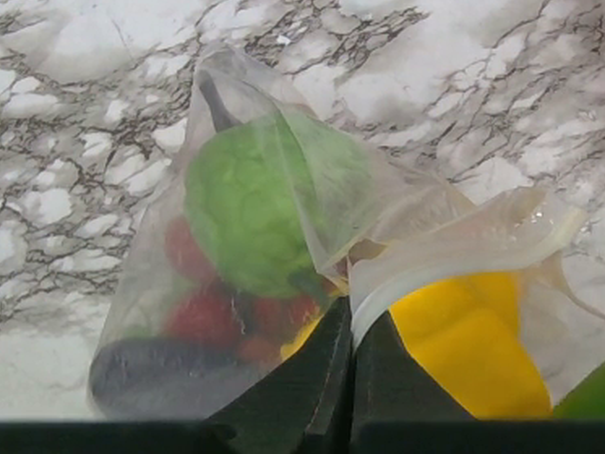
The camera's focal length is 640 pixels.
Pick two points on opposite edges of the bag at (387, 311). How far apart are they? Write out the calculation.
True size ≈ 26.0 cm
Edge pixels: (142, 221), (562, 375)
Apparent size = √((562 - 142)² + (375 - 221)²) = 447 px
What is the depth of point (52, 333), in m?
0.37
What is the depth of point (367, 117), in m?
0.39
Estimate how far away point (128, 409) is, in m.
0.35
